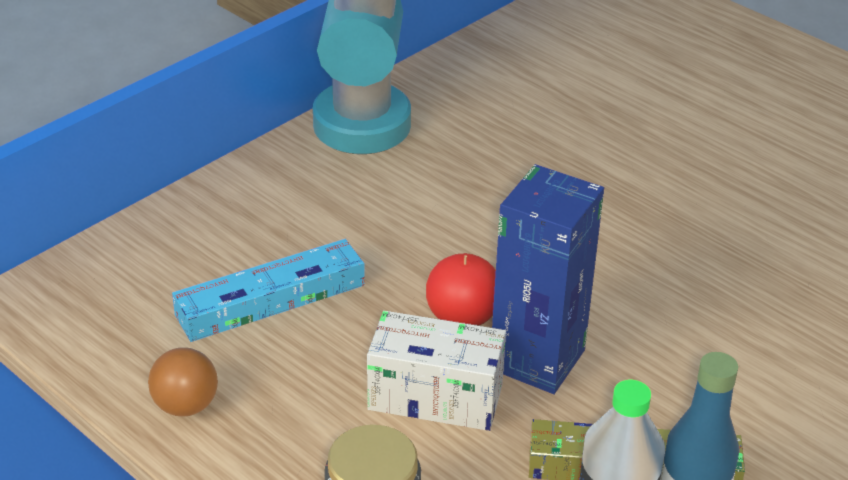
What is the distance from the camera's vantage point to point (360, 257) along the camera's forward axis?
1622 mm

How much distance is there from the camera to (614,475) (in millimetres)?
1197

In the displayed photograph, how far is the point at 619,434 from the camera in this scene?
1189 mm

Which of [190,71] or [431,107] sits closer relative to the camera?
[190,71]

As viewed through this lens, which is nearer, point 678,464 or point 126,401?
point 678,464

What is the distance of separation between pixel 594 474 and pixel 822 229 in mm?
597

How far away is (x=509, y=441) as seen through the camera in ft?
4.631

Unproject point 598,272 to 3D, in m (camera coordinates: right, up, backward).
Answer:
(0.192, -0.036, -1.610)

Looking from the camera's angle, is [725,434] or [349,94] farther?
[349,94]

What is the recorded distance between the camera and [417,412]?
4.682 ft

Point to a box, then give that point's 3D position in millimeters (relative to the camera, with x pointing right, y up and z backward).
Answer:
(435, 370), at (11, -123, -1386)

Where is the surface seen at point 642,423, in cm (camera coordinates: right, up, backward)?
(17.7, -14.9, -118.8)

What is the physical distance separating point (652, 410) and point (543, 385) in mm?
110

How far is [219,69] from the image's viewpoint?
5.568 feet

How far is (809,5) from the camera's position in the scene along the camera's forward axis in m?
3.587

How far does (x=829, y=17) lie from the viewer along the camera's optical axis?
139.51 inches

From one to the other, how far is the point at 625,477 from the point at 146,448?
1.554ft

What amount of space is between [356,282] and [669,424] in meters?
0.369
